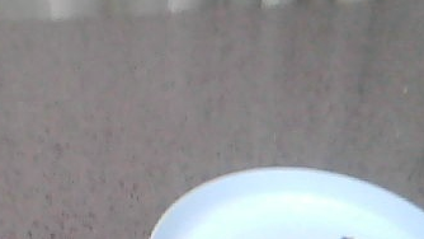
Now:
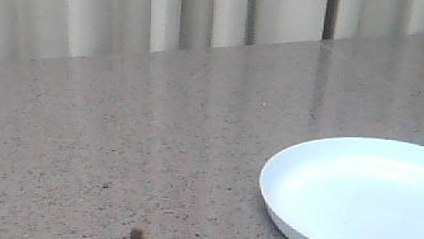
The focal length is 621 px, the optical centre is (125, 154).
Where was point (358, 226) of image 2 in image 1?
out of view
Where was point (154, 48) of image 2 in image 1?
[267, 0]
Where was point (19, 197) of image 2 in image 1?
[111, 225]
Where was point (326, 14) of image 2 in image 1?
out of view
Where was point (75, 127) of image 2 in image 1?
[175, 121]
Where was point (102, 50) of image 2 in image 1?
[206, 1]
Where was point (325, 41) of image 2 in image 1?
out of view
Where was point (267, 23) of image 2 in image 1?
out of view
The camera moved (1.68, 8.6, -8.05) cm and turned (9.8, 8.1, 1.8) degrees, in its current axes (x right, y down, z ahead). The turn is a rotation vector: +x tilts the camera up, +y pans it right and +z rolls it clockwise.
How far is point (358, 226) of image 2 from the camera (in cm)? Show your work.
Same point in image 1: out of view, so can't triangulate
Depth ≈ 43.5 cm
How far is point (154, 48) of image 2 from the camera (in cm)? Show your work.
Same point in image 1: (267, 0)
Lens distortion: small
With the camera's turn undone = (267, 0) rotated by (-9.8, -8.1, -1.8) degrees = (171, 109)
Shift in y = 109 - 48 = 61 px
Pixels from centre = 109 - 154 = -45 px
Depth = (focal length · move down - pixels from centre · move ahead) / shift = (621 · 8.6 - (-45) · (-8.05)) / 61 = (5340.6 - 362.25) / 61 = 4978.35 / 61 = 81.6 cm
